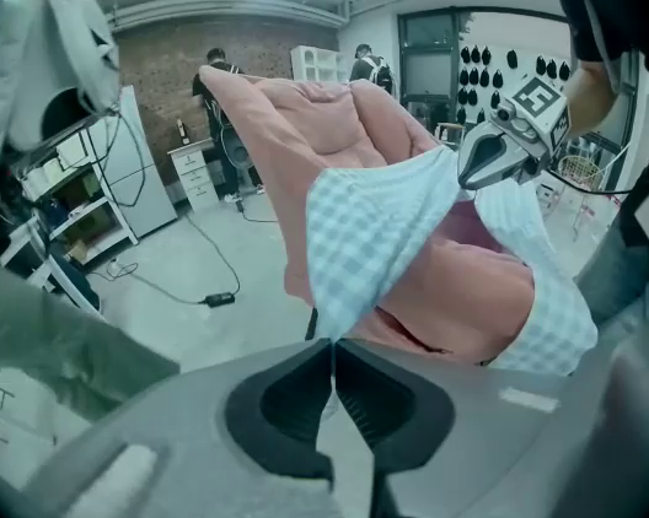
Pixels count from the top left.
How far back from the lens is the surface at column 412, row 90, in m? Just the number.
2.17

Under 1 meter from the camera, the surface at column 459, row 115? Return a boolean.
false

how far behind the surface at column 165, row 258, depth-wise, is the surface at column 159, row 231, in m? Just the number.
0.38

